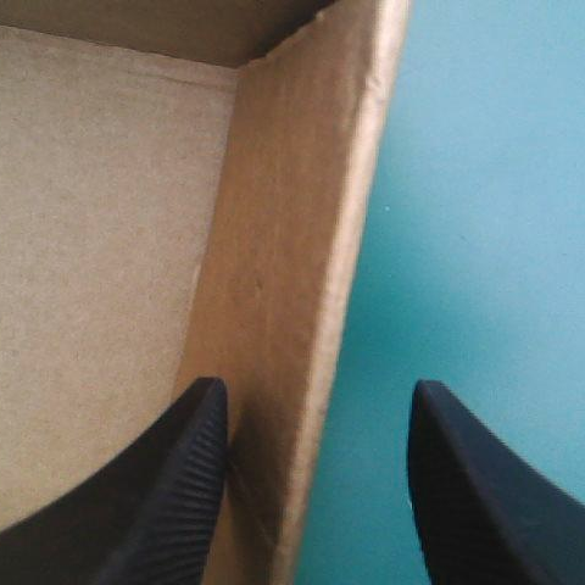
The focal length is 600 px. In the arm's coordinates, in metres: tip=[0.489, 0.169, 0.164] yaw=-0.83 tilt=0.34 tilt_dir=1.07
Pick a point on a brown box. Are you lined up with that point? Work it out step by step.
Brown box: at (146, 182)
Where the gripper would land: (318, 422)
Error right in the picture ~ -0.061 m
Error up in the picture ~ 0.055 m
Picture right, in the arm's axes = (cos(yaw), sin(yaw)) = (cos(-0.83), sin(-0.83)) = (0.675, -0.738)
Picture up, in the arm's axes = (-sin(yaw), cos(yaw)) = (0.738, 0.675)
Move = error right * picture right + error up * picture up = -0.061 * (0.675, -0.738) + 0.055 * (0.738, 0.675) = (-0.001, 0.082) m
Target = tip + move = (0.489, 0.169) + (-0.001, 0.082) = (0.488, 0.251) m
Distance to move = sqrt((-0.001)**2 + 0.082**2) = 0.082 m
Lined up (within 0.02 m)? 0.082 >= 0.02, so no
